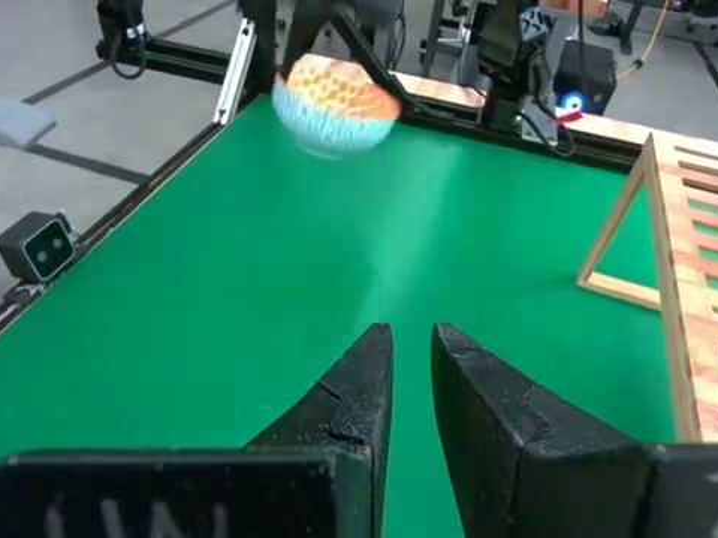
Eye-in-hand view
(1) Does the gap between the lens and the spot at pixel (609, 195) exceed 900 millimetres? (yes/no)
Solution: No.
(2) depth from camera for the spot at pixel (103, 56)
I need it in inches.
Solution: 31.7 inches.
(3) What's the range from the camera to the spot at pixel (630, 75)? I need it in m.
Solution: 3.416 metres.
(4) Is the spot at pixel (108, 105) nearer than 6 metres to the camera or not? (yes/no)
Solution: Yes.
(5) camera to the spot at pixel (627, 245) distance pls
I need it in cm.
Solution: 56.0 centimetres.
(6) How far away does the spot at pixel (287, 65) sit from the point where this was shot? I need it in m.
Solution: 0.438 metres.
